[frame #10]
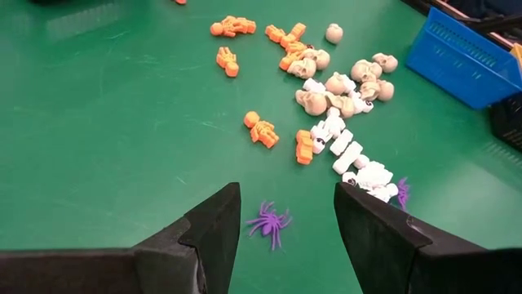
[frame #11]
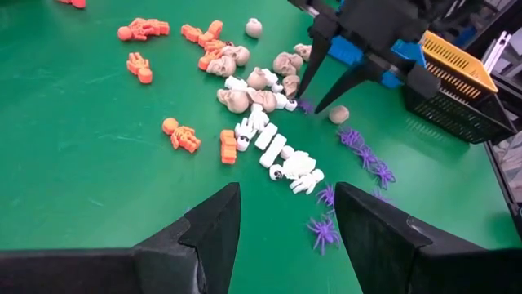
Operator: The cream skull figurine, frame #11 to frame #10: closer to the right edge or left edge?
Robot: right edge
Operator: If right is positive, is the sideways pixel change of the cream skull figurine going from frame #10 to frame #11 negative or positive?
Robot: negative
